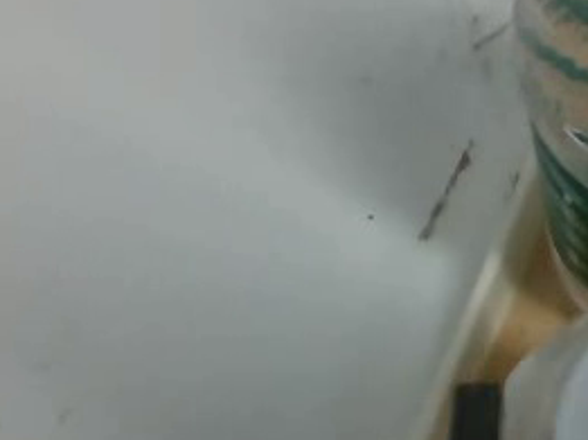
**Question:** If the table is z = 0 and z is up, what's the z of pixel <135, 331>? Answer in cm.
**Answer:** It's 0.0 cm up.

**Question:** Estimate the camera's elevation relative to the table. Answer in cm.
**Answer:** It's 32.7 cm up.

